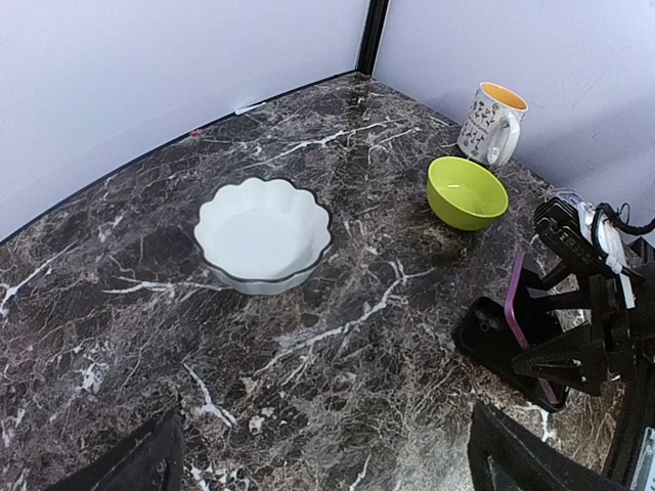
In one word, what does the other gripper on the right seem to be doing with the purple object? Grasping
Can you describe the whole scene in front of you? A dark marbled tabletop with pale veins stands against plain light walls. On it are a white bowl with a scalloped, dark-edged rim, a small green bowl, and a patterned white mug with a yellow-orange inside. On the right, a black robotic gripper is at a thin purple object, with a flat black object lying beneath it.
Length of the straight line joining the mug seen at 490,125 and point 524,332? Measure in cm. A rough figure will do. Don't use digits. Thirty-seven centimetres
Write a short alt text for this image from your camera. A robot gripper holds a thin purple object at the side of a dark marbled table with bowls and a mug on it.
